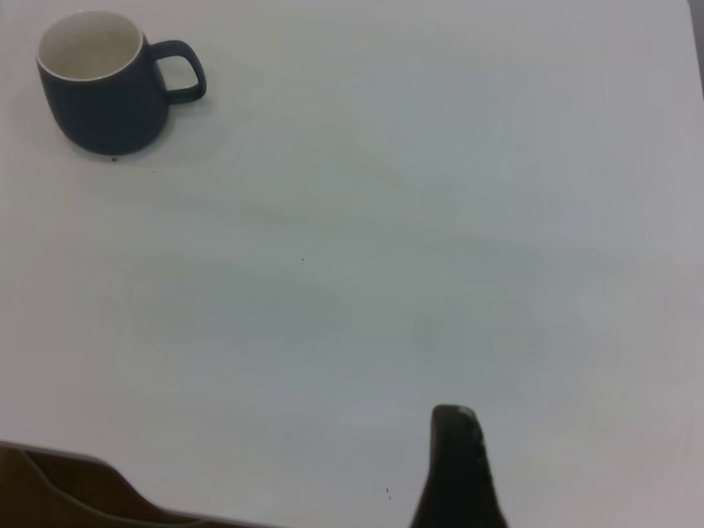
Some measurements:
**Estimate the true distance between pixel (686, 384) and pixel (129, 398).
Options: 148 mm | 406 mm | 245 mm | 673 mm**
406 mm

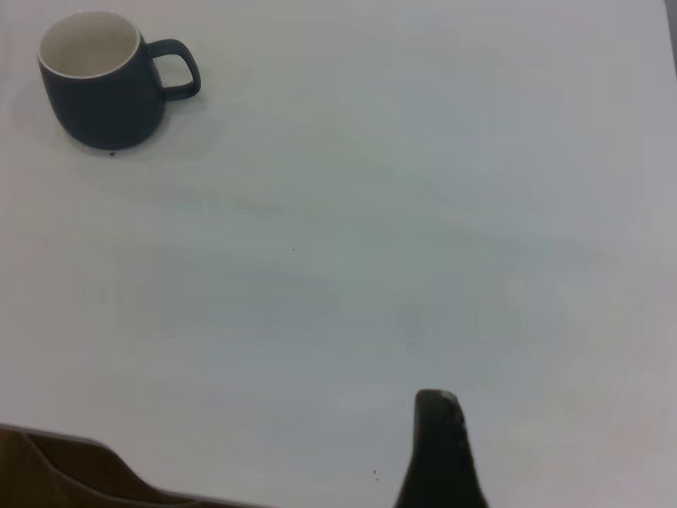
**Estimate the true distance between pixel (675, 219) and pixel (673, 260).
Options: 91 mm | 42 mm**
42 mm

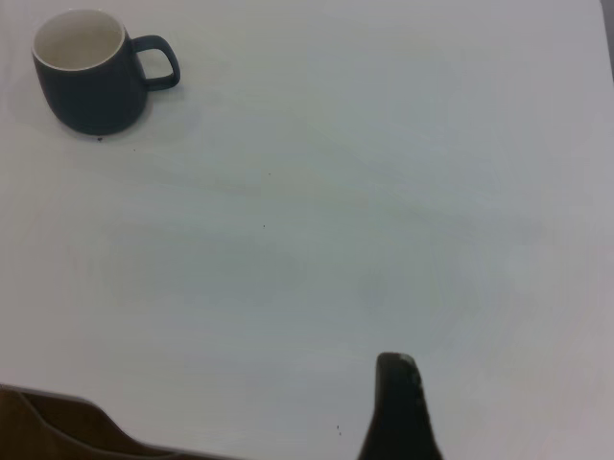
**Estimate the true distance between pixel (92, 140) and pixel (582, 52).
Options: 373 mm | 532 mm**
532 mm

